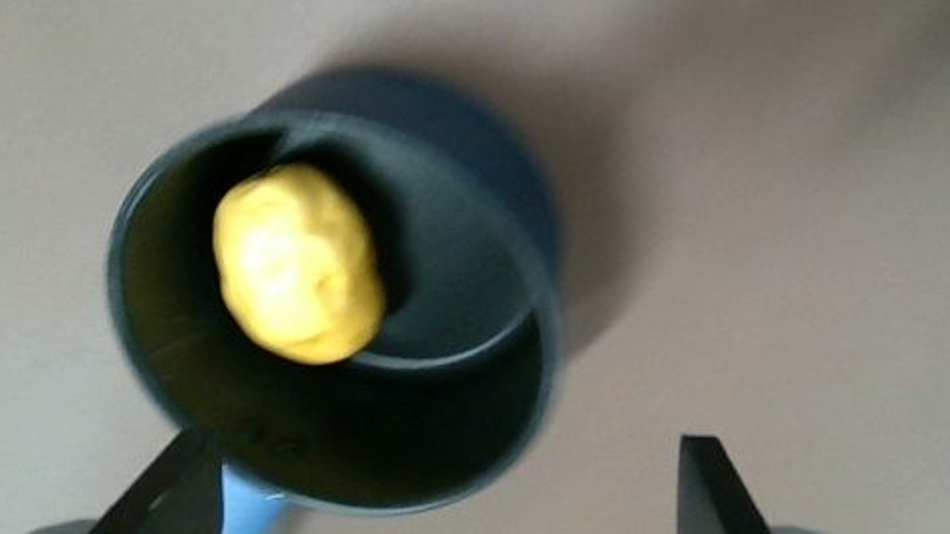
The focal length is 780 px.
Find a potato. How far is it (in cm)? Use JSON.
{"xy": [297, 267], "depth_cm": 29.6}
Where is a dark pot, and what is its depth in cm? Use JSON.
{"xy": [462, 264], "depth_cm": 35.5}
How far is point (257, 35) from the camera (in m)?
0.34
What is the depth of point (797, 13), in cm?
29.6
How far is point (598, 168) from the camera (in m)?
0.33
